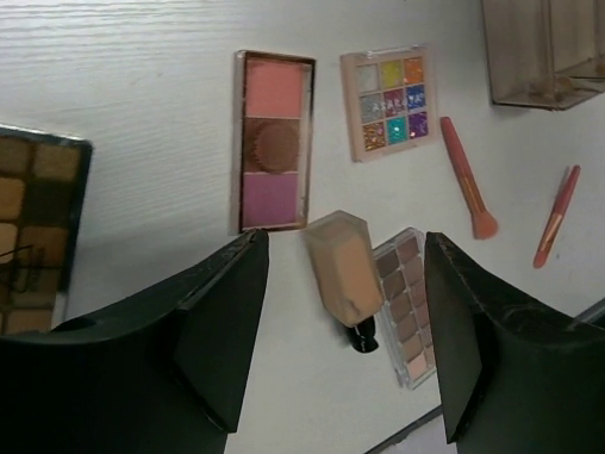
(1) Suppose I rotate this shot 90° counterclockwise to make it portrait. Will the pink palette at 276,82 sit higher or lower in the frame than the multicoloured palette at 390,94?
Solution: lower
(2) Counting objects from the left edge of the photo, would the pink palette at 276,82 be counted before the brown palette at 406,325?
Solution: yes
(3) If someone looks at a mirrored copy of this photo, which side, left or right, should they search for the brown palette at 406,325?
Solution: left
